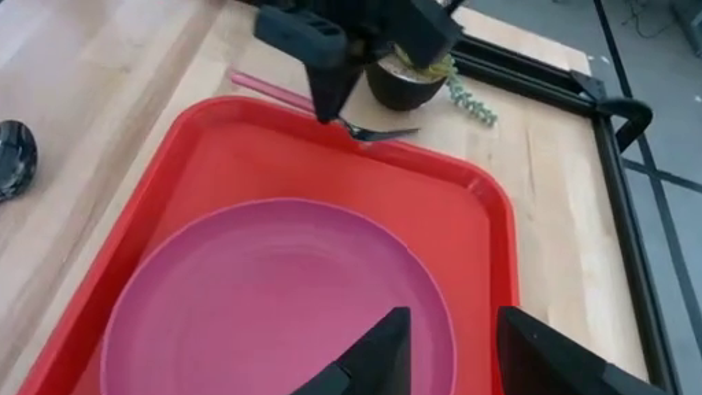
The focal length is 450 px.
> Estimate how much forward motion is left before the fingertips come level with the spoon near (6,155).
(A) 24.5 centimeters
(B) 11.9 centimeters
A
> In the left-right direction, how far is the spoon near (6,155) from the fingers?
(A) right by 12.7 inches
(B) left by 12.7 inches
B
